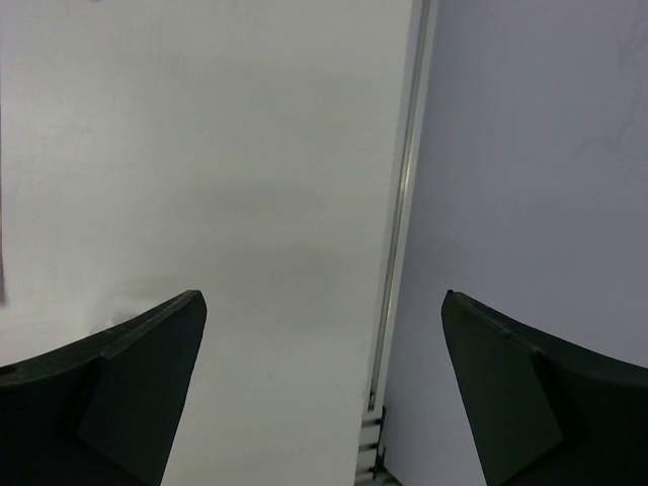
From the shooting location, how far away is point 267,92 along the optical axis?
312 mm

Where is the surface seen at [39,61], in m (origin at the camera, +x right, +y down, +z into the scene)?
(-0.177, -0.114, 0.249)

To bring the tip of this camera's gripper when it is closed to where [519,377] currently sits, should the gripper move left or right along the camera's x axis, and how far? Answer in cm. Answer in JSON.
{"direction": "right", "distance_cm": 4.4}

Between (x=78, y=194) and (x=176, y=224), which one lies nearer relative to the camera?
(x=78, y=194)

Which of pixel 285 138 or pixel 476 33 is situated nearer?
pixel 285 138

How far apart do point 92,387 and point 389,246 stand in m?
0.34

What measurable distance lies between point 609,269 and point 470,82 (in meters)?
0.20

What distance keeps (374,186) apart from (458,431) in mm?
247

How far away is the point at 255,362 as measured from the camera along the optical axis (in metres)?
0.35

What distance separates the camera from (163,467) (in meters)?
0.11

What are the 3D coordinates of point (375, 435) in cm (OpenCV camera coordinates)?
(6.1, 21.6, 44.1)

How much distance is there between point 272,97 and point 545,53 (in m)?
0.22

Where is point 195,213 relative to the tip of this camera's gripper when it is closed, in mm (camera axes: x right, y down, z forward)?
(-95, -42, 156)

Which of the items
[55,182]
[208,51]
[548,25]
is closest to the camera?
[55,182]

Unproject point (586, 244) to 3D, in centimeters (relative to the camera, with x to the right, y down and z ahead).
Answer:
(19.2, 0.2, 28.5)

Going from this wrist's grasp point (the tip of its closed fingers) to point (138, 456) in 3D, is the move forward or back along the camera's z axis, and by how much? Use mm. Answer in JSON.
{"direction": "back", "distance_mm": 52}

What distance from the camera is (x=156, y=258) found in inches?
11.74

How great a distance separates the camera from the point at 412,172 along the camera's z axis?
0.40 m

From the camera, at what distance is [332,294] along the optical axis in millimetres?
367

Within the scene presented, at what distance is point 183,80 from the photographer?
0.937 ft

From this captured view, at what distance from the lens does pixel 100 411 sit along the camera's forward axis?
0.08m

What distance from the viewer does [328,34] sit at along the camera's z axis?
0.32 m

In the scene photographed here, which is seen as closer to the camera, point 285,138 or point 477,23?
point 285,138

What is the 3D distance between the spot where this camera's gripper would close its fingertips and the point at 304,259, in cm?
20.1

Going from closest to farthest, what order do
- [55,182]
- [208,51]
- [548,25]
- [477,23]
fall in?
[55,182] → [208,51] → [548,25] → [477,23]

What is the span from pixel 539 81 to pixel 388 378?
328mm

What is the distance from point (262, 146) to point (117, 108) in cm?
10.5
